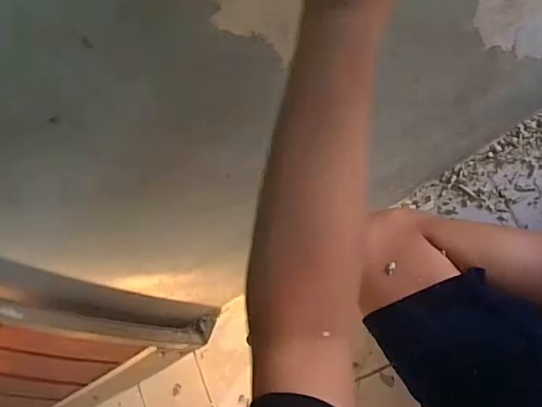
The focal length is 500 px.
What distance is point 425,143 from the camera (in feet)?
2.054

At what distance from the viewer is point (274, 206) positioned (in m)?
0.322

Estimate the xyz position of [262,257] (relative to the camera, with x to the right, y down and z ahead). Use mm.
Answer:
(-7, 35, 336)

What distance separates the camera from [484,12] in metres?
0.431

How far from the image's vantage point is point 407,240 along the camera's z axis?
22.54 inches

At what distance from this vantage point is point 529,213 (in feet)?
2.025

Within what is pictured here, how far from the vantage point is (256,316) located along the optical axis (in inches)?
13.63

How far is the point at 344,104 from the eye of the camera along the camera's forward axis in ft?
0.954

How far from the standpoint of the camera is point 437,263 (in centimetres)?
54.5

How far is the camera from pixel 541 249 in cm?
50.4
